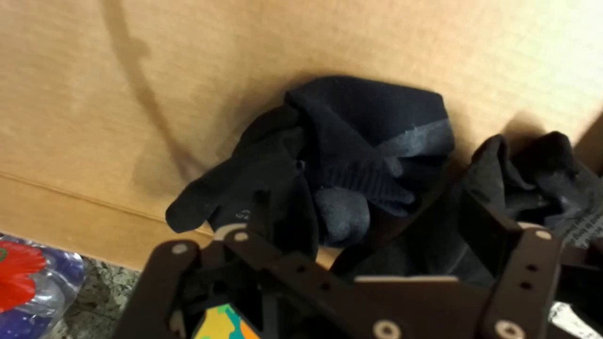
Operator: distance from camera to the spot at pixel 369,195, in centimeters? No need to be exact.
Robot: 18 cm.
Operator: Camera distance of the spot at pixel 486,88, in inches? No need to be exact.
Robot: 7 in.
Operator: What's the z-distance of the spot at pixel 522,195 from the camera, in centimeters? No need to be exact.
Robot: 17 cm.
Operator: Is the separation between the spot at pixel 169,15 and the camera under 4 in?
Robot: No.
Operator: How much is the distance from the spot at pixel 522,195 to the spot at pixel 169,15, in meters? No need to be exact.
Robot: 0.20 m.
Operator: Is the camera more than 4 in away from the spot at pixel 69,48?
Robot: Yes.
